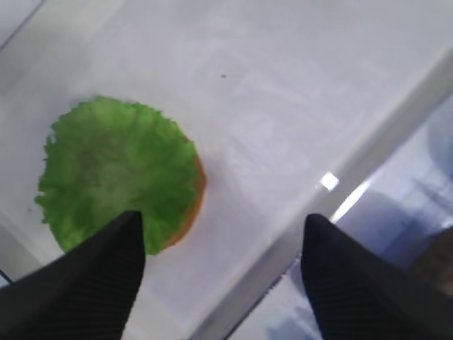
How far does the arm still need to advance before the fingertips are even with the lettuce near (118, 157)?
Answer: Roughly 4.7 inches.
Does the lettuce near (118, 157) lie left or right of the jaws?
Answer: That's left.
